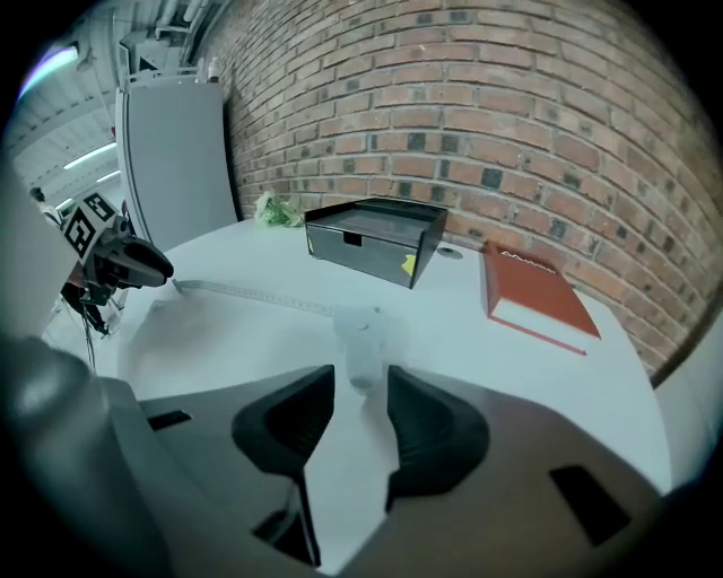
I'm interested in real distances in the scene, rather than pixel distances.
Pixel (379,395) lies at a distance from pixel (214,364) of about 6.3in.
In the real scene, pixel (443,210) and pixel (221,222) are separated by 42.7in, point to point.
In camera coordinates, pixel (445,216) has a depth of 13.0in.
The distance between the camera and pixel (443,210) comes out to 13.5in.
